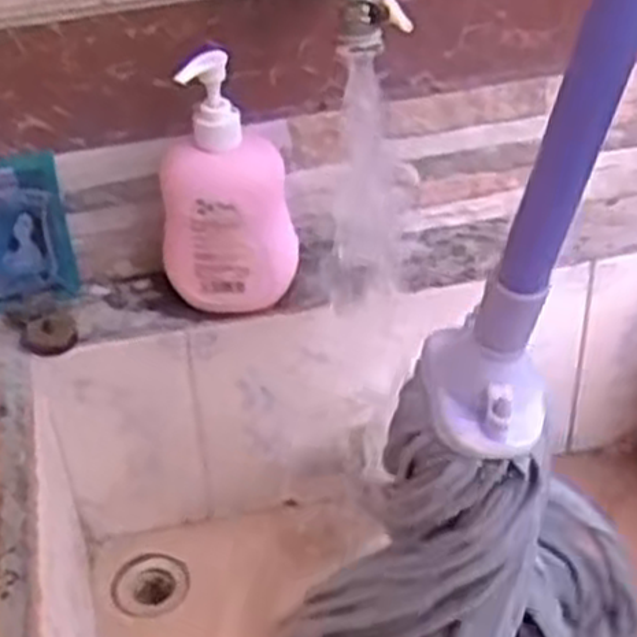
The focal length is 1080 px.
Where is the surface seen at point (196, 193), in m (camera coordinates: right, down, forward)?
(-0.080, -0.082, 0.711)

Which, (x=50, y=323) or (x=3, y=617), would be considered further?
(x=50, y=323)

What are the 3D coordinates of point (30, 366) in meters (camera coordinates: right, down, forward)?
(-0.203, 0.034, 0.753)

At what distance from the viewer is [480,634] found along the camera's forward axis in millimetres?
669

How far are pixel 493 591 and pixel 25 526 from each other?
0.923 feet

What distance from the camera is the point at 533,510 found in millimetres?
620

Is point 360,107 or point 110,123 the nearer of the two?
point 360,107

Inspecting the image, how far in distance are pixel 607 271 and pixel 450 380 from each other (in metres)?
0.29

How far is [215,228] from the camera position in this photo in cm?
72.6

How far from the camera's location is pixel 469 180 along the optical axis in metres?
0.85

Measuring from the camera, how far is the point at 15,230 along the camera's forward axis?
2.505 feet

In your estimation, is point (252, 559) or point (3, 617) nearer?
point (3, 617)

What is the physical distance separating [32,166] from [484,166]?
0.34 metres

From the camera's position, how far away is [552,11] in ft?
2.54

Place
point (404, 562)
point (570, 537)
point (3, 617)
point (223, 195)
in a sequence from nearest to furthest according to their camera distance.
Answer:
point (3, 617) < point (404, 562) < point (223, 195) < point (570, 537)

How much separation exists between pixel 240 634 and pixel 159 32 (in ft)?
1.43

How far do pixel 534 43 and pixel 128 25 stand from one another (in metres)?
0.29

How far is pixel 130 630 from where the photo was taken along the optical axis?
808 mm

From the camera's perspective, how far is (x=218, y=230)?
0.73m

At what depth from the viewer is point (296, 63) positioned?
2.439 ft

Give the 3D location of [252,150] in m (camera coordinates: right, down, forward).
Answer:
(-0.045, -0.114, 0.734)

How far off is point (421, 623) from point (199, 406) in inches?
9.47

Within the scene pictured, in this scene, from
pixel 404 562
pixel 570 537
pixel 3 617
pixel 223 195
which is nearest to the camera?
pixel 3 617
